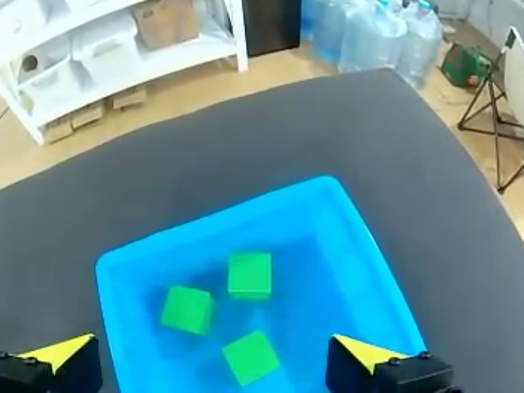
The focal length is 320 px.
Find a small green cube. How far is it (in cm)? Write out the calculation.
Position in the image: (190, 307)
Opposite edges: (165, 303), (211, 315)
Size in pixels = √((211 - 165)² + (315 - 303)²) = 48 px
Physical size ≈ 3.4 cm
Distance from the camera = focal length × physical size / size in pixels = 320 × 3.4 / 48 = 22.7 cm
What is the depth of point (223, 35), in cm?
136.6
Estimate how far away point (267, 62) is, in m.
1.46
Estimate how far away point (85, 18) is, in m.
0.95
